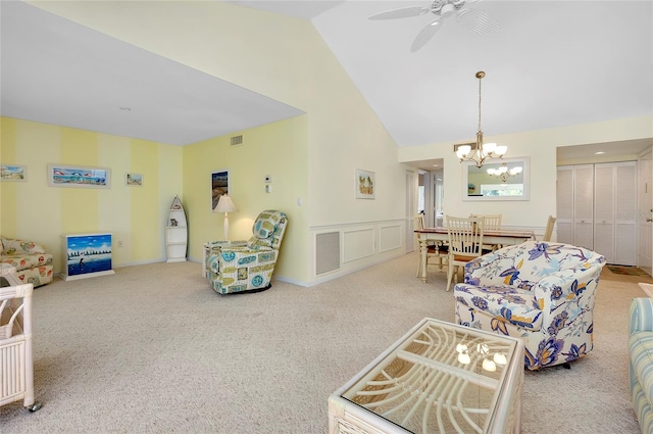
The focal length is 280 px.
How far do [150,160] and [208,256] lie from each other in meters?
2.98

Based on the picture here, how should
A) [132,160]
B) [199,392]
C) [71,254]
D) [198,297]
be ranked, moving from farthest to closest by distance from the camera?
[132,160] → [71,254] → [198,297] → [199,392]

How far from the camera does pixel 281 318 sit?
114 inches

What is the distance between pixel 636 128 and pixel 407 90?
338 centimetres

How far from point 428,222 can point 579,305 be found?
7.01 m

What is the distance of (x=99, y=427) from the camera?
146 cm

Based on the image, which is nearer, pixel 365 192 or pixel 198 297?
pixel 198 297

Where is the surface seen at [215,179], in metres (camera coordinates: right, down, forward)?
(-2.11, -0.72, 5.38)

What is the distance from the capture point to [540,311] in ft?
6.02

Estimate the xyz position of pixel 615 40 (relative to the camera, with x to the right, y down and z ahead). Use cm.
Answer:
(344, -210, 335)

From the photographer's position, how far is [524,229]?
5.00 metres

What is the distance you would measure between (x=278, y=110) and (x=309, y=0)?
1.31 m

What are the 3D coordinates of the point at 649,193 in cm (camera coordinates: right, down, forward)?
(540, -39, 472)

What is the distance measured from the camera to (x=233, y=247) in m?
4.14

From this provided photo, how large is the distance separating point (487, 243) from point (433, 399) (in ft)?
10.9

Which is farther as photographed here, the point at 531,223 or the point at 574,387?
the point at 531,223

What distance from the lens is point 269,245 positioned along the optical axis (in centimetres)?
398

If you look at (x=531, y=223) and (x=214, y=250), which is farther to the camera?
(x=531, y=223)

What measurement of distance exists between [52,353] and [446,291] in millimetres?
4027

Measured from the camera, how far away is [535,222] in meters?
4.92

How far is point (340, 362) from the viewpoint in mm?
2066

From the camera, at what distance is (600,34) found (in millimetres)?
3326

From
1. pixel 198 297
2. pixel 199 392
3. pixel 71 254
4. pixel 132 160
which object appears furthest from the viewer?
pixel 132 160
